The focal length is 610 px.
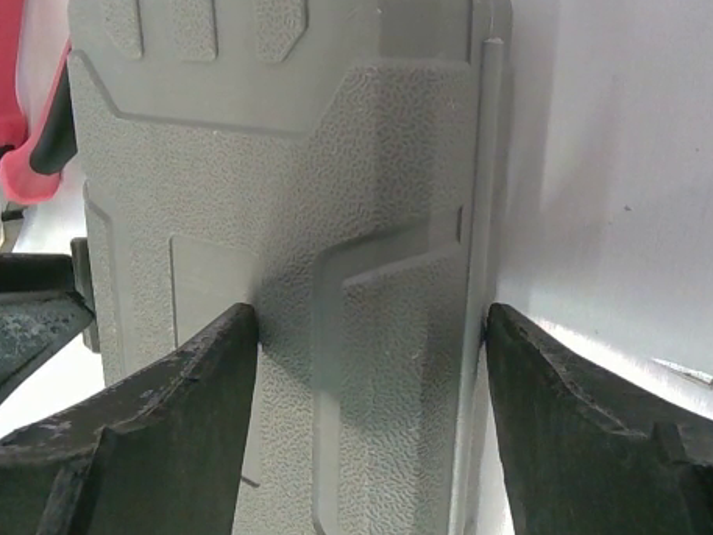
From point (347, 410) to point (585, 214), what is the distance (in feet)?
0.230

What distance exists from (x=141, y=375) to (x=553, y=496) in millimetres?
68

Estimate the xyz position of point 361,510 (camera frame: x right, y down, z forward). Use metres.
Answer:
(0.001, 0.054, 0.137)

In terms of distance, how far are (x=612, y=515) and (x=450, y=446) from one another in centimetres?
6.5

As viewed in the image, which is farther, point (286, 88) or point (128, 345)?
point (128, 345)

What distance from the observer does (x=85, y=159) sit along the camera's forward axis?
164 mm

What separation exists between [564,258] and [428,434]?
2.10 inches

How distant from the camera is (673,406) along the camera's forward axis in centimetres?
8.6

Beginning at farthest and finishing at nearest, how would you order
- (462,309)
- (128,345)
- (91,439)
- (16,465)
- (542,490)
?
(128,345) → (462,309) → (542,490) → (91,439) → (16,465)

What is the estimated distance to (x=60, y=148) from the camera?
9.60 inches

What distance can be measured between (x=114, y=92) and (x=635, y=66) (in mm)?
120

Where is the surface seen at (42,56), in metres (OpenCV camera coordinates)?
(-0.126, -0.085, 0.246)

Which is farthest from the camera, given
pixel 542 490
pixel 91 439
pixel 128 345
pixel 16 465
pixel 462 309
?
pixel 128 345

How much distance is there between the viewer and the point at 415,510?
0.435 feet

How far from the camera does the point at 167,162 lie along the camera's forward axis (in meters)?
0.143

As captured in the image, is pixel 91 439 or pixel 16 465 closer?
pixel 16 465

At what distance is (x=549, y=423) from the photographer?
96mm

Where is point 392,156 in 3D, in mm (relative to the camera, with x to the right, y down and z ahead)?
(6, -20, 107)

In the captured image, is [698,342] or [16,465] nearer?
[16,465]

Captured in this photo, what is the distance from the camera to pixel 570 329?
148mm

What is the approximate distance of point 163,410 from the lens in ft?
0.279

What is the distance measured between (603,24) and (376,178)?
6.3cm

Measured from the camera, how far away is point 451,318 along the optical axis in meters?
0.122
